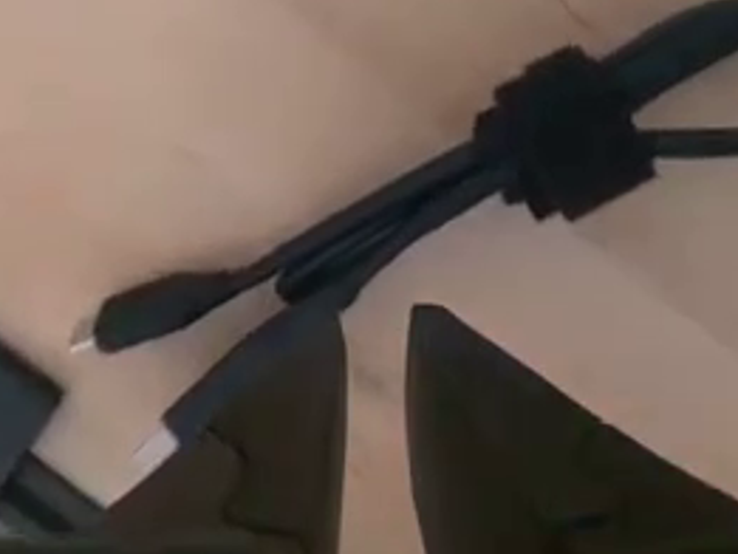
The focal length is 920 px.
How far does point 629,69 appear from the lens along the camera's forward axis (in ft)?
0.412

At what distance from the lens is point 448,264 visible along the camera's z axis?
0.149m

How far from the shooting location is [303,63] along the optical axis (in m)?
0.139

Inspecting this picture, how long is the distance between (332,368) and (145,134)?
0.076 m

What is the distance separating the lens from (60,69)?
14.6cm

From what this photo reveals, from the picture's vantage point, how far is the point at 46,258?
0.162m

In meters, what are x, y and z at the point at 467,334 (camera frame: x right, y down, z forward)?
(0.010, 0.006, 0.098)

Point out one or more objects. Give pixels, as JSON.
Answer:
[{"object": "bundled black USB cable", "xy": [524, 156]}]

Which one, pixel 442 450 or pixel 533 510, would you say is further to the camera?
pixel 442 450

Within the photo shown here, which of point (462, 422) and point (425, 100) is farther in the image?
point (425, 100)

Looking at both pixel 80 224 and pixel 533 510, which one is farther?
pixel 80 224

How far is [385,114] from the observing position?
14.0 centimetres

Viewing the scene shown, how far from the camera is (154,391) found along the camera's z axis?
0.170 m

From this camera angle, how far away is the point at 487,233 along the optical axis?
0.478ft

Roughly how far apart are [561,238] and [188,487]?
9.2 centimetres

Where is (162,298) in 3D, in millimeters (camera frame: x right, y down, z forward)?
(-36, 4, 157)

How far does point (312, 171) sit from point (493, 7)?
0.038 metres

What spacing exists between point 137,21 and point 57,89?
0.019 m
